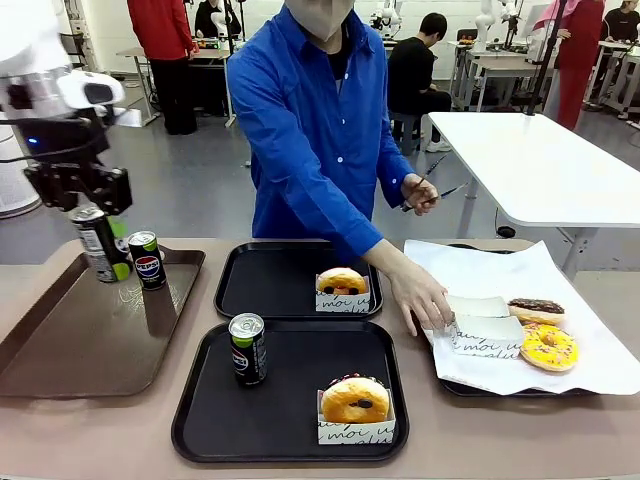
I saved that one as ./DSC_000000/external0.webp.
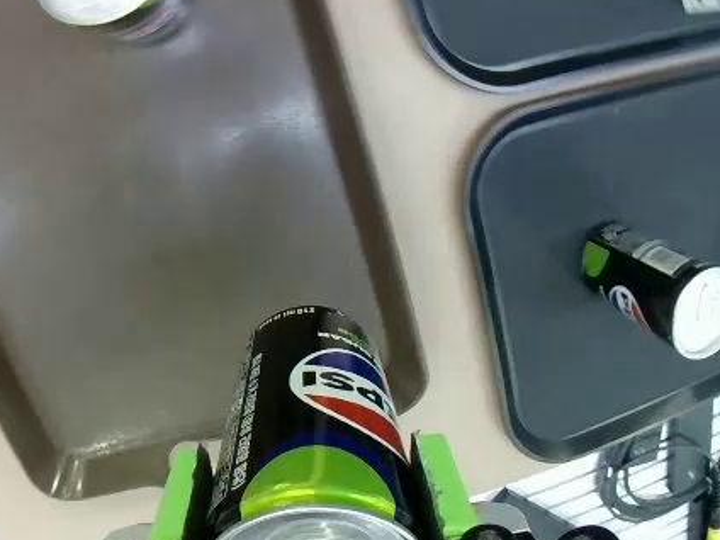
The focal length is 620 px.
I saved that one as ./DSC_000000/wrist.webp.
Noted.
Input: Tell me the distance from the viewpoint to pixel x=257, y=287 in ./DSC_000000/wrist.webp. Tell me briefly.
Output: Looks like 38.2 centimetres.
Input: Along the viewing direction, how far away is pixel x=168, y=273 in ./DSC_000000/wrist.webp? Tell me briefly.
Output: Pixel x=168, y=273 in ./DSC_000000/wrist.webp sits about 37.1 centimetres away.
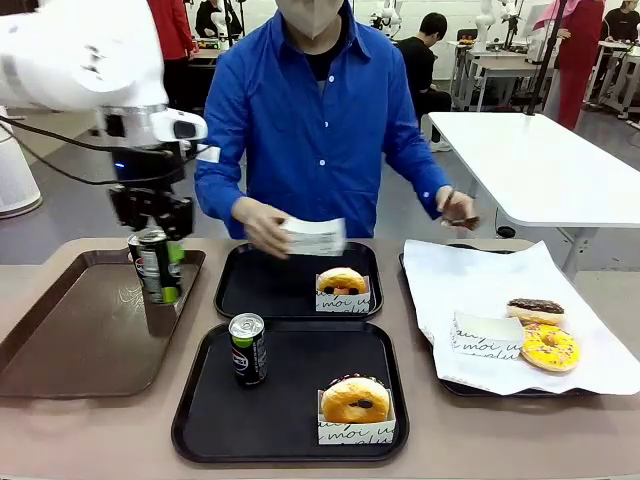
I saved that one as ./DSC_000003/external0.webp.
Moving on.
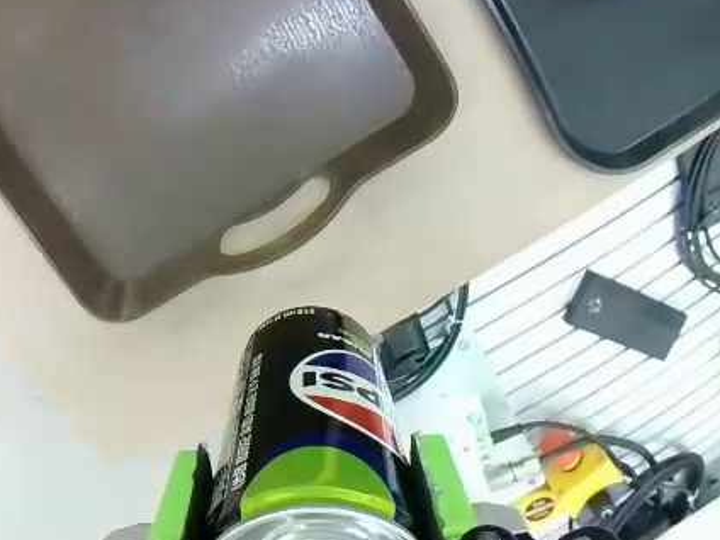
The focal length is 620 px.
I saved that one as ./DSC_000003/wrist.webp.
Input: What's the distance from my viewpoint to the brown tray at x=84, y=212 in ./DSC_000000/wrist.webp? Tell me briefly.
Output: Close to 35.3 centimetres.
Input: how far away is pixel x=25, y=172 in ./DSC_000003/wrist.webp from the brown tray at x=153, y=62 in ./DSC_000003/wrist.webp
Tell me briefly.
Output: approx 11.8 centimetres
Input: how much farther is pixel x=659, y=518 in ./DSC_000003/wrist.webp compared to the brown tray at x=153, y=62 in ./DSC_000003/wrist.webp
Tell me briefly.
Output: Around 34.7 centimetres, I think.
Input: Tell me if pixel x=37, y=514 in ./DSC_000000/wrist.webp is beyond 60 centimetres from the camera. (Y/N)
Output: N.
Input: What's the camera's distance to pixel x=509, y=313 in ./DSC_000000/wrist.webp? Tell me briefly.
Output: 41.4 centimetres or so.
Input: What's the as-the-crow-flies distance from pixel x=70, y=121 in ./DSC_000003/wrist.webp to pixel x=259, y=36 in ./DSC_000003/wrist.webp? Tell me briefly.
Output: Estimated: 13.7 centimetres.
